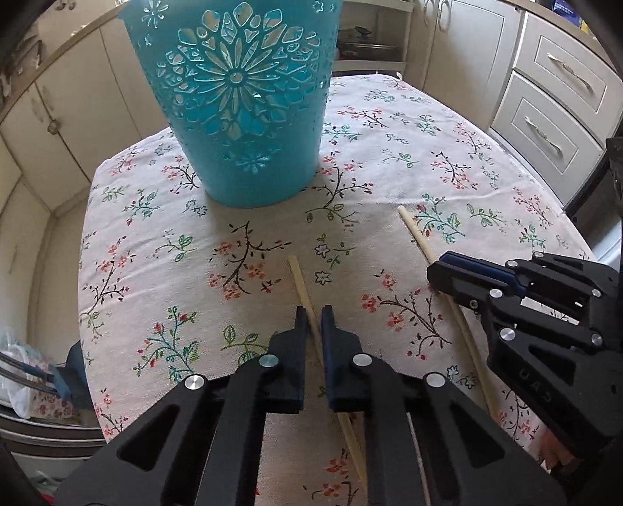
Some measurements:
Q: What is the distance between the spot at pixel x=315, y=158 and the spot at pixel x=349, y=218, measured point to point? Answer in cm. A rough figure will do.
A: 5 centimetres
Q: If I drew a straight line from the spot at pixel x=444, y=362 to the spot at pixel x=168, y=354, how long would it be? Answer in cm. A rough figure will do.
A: 16 centimetres
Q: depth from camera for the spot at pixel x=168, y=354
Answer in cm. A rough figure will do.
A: 12 centimetres
